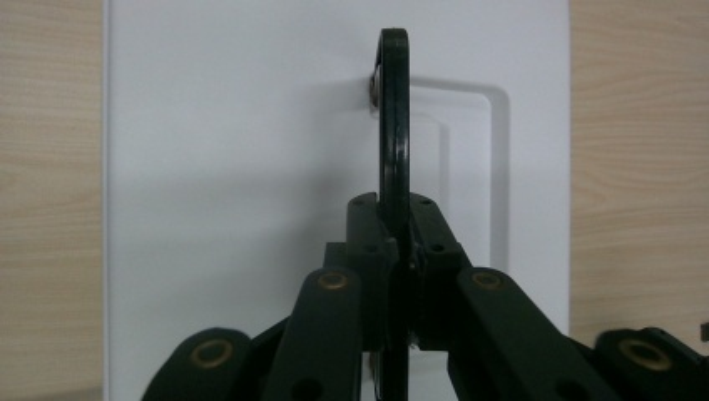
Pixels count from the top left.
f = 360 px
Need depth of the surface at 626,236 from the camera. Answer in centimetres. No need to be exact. 37 centimetres
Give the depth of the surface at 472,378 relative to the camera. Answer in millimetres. 68 millimetres
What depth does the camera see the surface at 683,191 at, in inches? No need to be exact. 15 inches
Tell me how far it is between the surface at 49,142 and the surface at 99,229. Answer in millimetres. 64 millimetres
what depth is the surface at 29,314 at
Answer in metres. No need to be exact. 0.24 metres
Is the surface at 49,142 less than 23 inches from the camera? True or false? true
